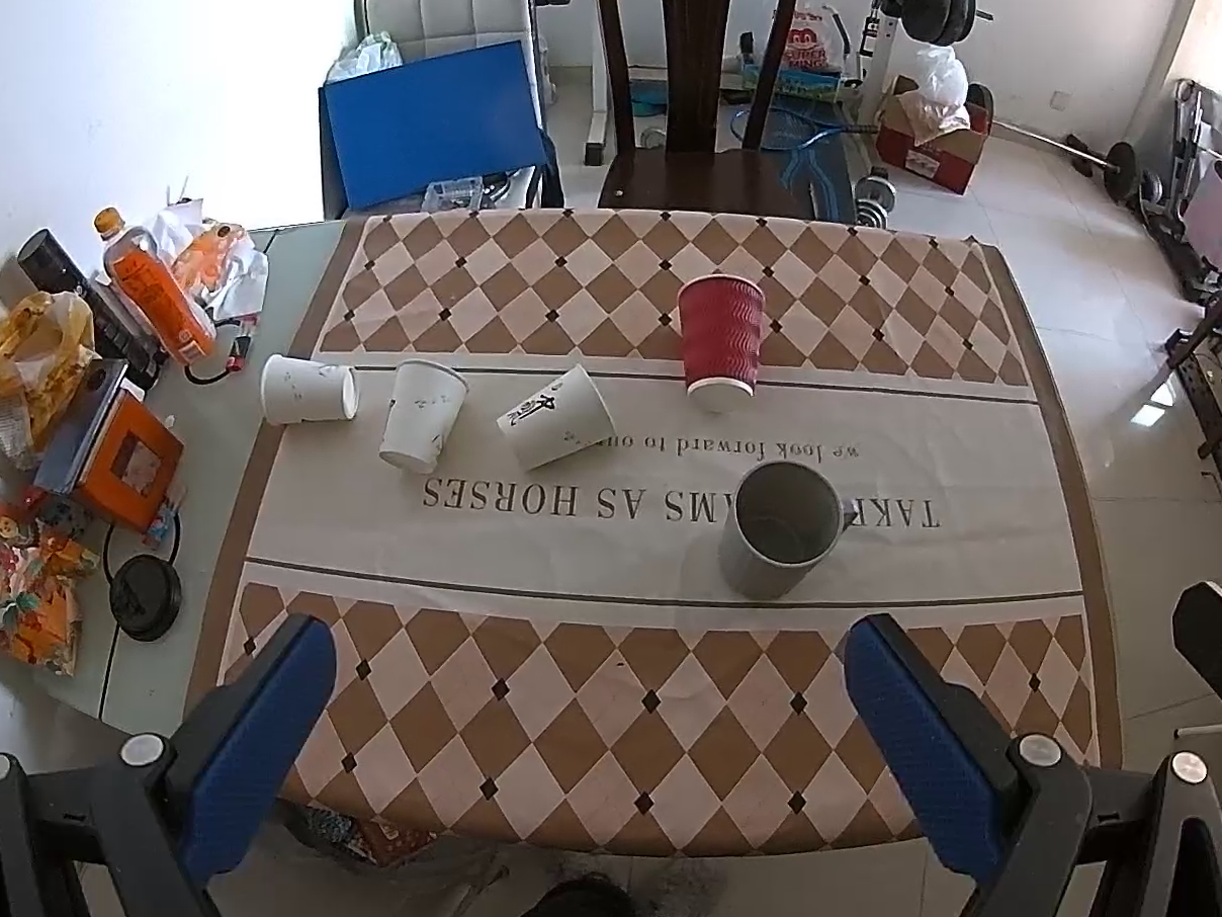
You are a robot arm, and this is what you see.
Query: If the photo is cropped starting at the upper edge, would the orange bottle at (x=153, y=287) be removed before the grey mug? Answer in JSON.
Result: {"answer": "yes"}
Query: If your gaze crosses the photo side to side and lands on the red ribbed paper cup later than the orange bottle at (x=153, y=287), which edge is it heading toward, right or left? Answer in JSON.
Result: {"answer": "right"}
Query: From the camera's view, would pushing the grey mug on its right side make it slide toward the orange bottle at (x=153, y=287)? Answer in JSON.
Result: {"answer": "yes"}
